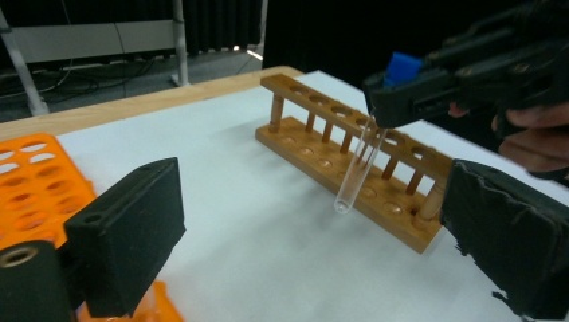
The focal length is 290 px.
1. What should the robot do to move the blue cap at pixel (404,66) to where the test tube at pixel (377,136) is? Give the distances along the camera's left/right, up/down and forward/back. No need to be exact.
3 millimeters left, then 35 millimeters down, then 36 millimeters forward.
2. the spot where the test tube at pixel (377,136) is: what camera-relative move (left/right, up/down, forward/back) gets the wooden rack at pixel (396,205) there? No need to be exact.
55 millimeters left, then 63 millimeters up, then 110 millimeters back.
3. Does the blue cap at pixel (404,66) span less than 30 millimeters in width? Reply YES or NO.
YES.
